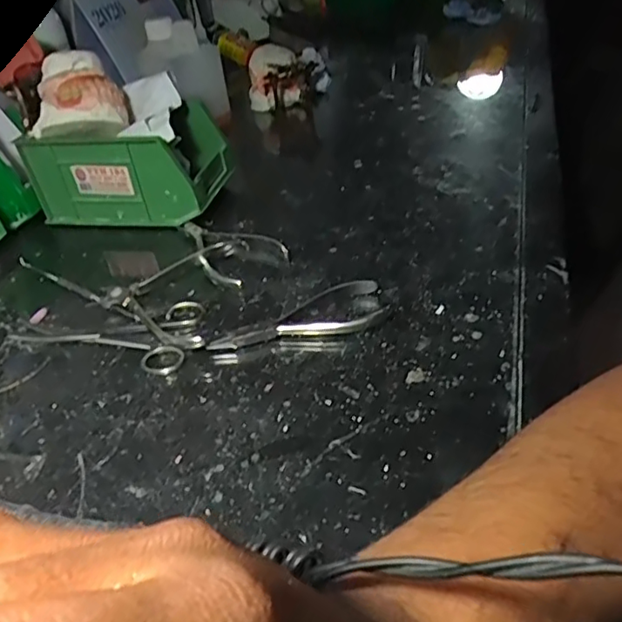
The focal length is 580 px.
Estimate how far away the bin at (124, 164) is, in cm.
57.1
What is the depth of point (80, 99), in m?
0.49
